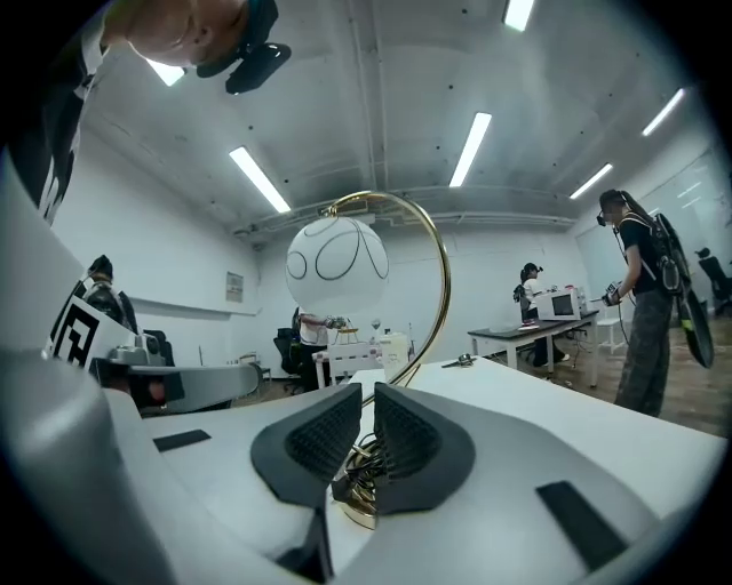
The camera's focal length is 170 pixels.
Question: how far is it the surface at column 509, row 186 to the surface at column 279, row 339
A. 3.0m
B. 1.9m
C. 7.8m
D. 4.9m
Answer: D.

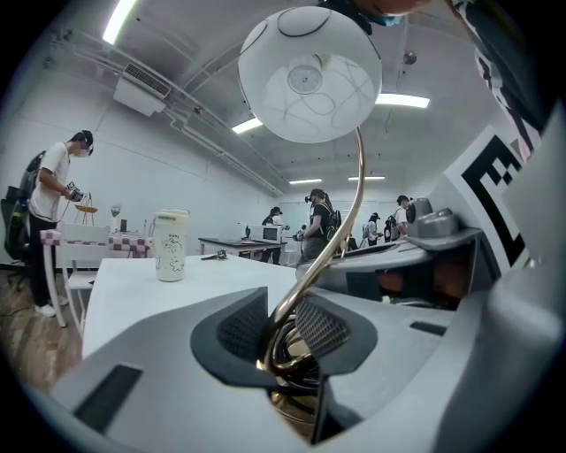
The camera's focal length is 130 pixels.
Question: how far is it the white patterned jar located at column 171, row 245 to the surface at column 259, row 267
A. 0.2m
B. 0.4m
Answer: B.

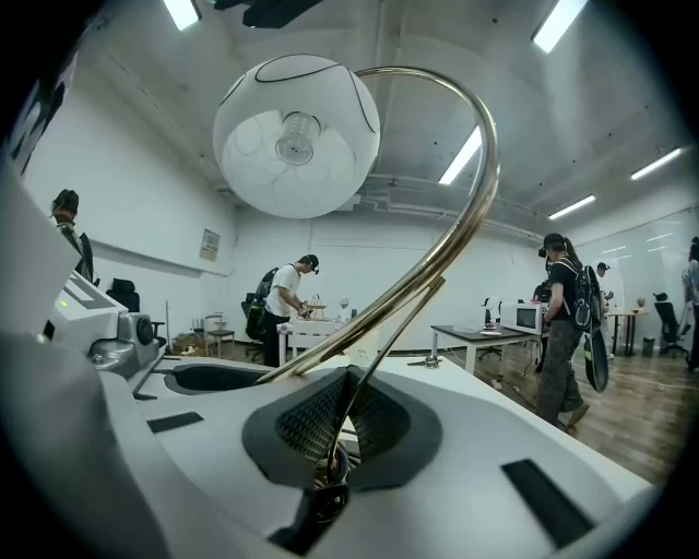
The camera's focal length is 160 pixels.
Question: how far is it the surface at column 330, row 245 to the surface at column 359, row 272
A. 1.3m
B. 2.1m
C. 0.8m
D. 3.5m
Answer: C.

